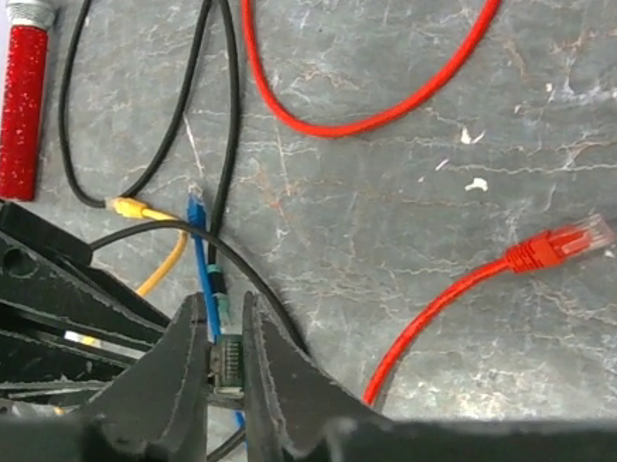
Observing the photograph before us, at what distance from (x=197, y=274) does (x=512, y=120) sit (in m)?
0.23

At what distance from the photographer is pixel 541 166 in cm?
28.5

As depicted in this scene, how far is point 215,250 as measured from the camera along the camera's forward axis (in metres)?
0.42

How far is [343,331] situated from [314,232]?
61mm

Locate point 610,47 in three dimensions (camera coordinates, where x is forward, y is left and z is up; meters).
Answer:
(0.272, -0.125, 0.077)

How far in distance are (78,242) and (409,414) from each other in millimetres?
187

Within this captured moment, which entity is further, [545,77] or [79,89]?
[79,89]

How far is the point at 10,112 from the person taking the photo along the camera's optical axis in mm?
599

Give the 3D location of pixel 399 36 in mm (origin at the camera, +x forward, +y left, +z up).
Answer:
(342, -49, 106)

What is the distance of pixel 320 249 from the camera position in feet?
1.18

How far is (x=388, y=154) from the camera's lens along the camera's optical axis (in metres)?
0.34

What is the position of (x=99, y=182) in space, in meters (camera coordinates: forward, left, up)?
(0.535, 0.189, 0.044)

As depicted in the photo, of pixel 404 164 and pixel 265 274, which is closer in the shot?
pixel 404 164

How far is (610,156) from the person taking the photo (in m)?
0.27

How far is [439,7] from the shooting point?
1.074 feet

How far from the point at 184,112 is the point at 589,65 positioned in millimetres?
284

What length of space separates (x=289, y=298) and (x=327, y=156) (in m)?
0.09

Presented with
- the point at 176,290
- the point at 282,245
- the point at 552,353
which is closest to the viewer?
the point at 552,353

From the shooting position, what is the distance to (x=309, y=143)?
0.38m

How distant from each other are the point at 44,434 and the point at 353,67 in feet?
1.14

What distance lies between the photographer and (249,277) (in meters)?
0.39

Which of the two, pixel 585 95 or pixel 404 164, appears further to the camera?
pixel 404 164

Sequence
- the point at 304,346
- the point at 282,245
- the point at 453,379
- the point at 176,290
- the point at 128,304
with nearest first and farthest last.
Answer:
the point at 128,304 < the point at 453,379 < the point at 304,346 < the point at 282,245 < the point at 176,290
